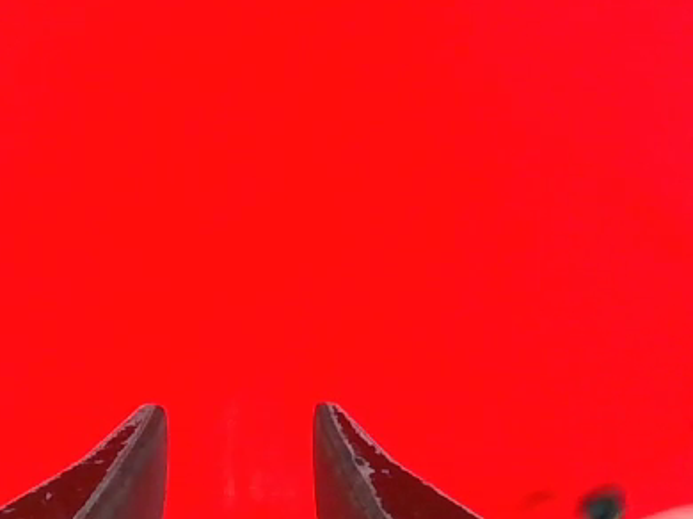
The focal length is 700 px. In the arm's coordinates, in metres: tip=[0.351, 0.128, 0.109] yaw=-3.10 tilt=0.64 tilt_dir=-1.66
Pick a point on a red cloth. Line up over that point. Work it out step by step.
Red cloth: pixel (45, 164)
Going straight down, the gripper lands at: (216, 323)
Offset right in the image ≈ -0.053 m
Offset up in the image ≈ 0.051 m
Image right, in the arm's axes = (cos(yaw), sin(yaw)) = (cos(-3.10), sin(-3.10)) = (-0.999, -0.042)
Image up, in the arm's axes = (-sin(yaw), cos(yaw)) = (0.042, -0.999)
Move = offset right × image right + offset up × image up = -0.053 × (-0.999, -0.042) + 0.051 × (0.042, -0.999) = (0.055, -0.049) m
New position = tip + move = (0.351, 0.128) + (0.055, -0.049) = (0.406, 0.079) m
Length of the move = √(0.055² + (-0.049)²) = 0.074 m
Lined up to begin with (within 0.02 m)? 0.074 ≥ 0.02, so no
